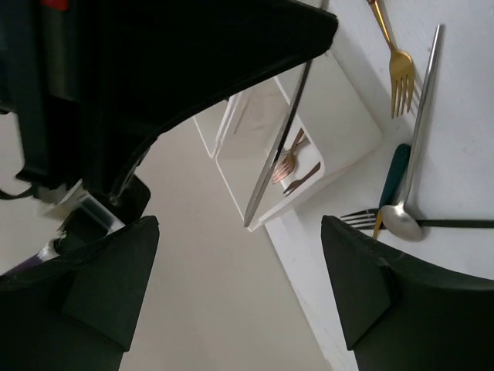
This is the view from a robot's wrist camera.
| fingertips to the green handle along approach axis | 12.5 cm |
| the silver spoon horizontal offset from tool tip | Right: 16.5 cm |
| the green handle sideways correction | Right: 15.4 cm |
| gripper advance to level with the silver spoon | 8.9 cm |
